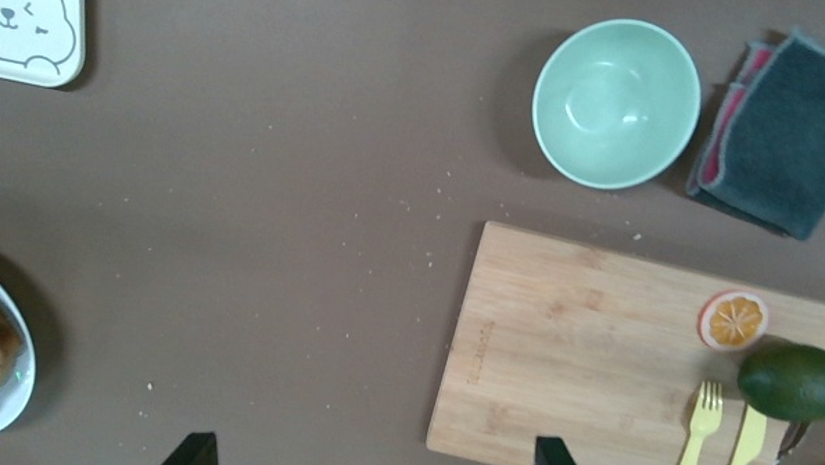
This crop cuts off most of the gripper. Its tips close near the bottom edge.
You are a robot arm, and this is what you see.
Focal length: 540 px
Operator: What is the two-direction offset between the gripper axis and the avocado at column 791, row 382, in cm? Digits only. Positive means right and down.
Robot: [31.2, 7.3]
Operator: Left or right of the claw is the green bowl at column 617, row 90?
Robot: right
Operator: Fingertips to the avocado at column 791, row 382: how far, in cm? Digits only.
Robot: 40.7
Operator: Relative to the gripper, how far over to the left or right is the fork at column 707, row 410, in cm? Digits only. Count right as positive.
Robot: 27.9
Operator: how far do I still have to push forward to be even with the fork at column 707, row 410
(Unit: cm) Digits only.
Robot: 30.7
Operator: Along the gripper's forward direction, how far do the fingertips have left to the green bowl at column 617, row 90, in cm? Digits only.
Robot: 27.5
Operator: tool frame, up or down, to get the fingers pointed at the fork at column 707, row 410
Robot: down
